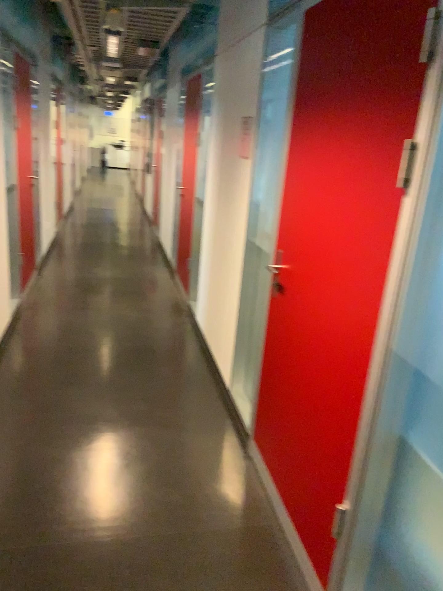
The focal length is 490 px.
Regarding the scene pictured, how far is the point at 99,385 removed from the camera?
3.15 m

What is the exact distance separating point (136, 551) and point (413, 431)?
1211 mm

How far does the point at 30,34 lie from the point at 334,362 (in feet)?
11.4

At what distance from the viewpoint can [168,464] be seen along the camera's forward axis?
246 centimetres

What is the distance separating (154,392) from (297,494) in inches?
53.0

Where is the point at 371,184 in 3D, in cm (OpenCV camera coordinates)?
(45, -31, 147)

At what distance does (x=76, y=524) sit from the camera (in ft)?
6.67

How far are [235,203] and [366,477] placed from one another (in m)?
1.97

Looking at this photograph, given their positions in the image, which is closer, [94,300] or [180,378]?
[180,378]

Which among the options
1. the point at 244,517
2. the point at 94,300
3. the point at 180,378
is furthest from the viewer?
the point at 94,300

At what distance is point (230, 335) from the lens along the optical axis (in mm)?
3338

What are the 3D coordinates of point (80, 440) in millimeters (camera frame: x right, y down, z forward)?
(-733, 796, 2574)

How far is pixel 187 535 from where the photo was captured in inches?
79.6

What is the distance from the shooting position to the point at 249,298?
2.70 m

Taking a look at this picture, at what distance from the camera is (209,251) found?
11.0 ft

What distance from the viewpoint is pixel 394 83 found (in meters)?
1.36

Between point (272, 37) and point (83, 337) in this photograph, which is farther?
point (83, 337)

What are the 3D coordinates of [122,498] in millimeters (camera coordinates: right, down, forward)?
(-440, 937, 2195)

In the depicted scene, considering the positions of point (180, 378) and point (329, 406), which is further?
point (180, 378)

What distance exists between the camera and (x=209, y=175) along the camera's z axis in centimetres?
337

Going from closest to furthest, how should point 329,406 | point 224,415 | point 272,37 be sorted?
point 329,406 < point 272,37 < point 224,415

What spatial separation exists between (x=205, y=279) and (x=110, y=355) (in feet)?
2.96

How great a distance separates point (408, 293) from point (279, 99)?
1.45 meters
